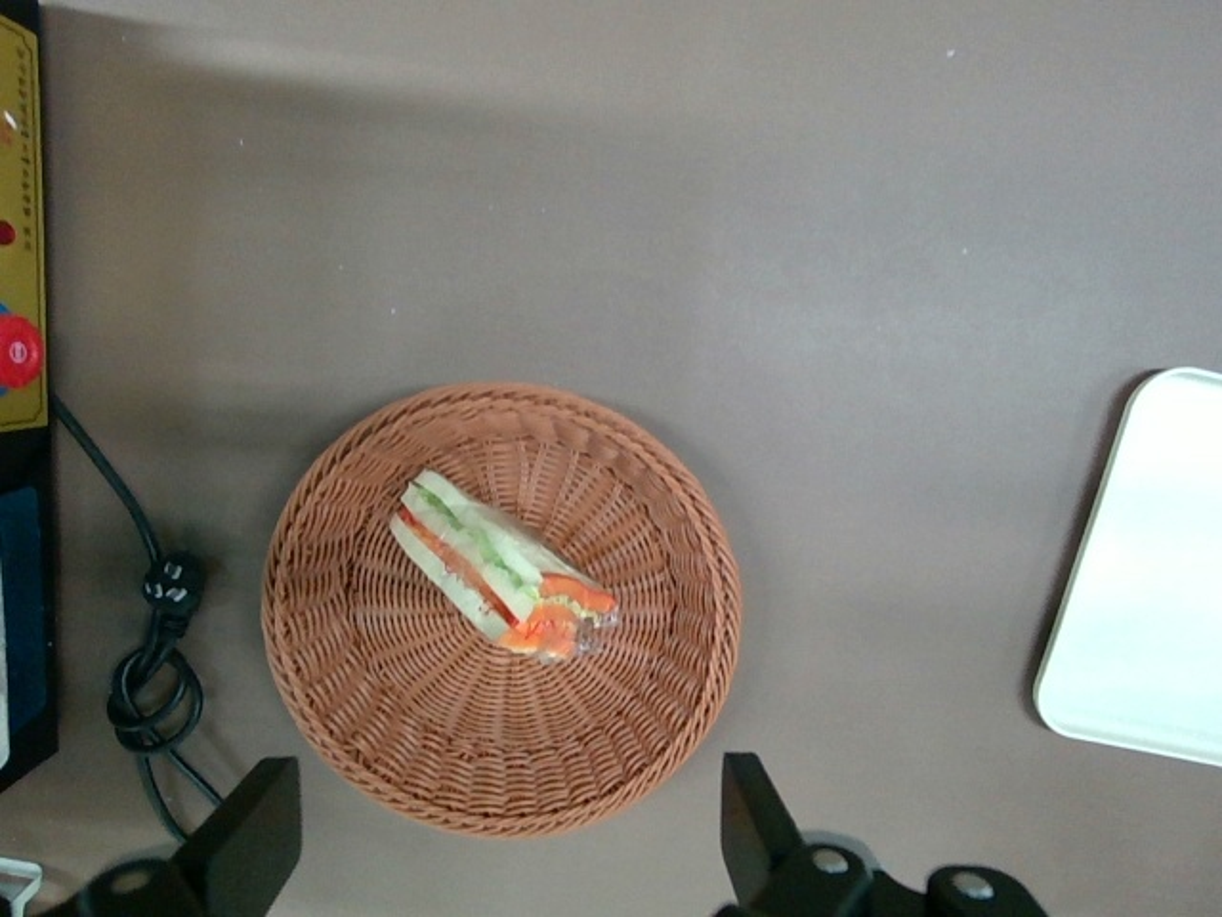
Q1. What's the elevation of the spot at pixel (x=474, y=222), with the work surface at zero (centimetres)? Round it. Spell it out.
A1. Zero centimetres.

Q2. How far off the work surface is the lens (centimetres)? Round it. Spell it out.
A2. Forty-nine centimetres.

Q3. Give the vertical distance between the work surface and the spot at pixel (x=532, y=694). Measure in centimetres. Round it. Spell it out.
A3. Two centimetres.

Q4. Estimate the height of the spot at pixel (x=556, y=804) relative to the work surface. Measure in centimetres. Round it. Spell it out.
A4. Five centimetres.

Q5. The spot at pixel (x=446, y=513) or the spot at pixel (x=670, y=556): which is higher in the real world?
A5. The spot at pixel (x=446, y=513).

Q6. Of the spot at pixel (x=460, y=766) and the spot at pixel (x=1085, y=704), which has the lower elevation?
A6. The spot at pixel (x=1085, y=704).

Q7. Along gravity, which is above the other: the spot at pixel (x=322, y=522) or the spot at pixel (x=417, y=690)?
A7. The spot at pixel (x=322, y=522).

